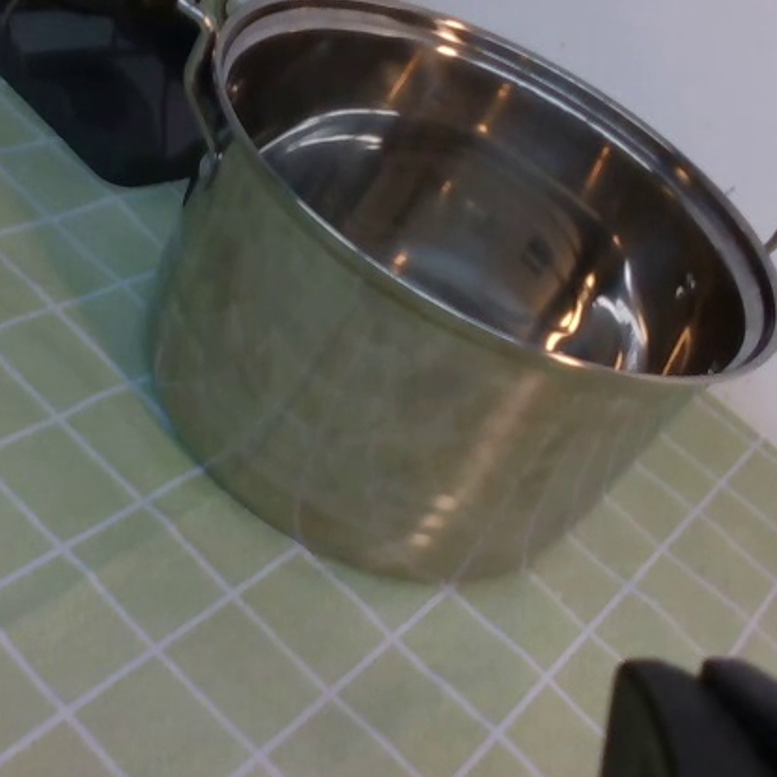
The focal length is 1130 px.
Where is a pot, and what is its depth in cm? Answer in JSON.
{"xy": [434, 324], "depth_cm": 34.6}
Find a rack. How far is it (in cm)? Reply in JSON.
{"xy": [86, 68], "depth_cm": 58.0}
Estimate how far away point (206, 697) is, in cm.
36.7
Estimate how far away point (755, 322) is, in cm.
41.5
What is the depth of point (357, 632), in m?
0.41
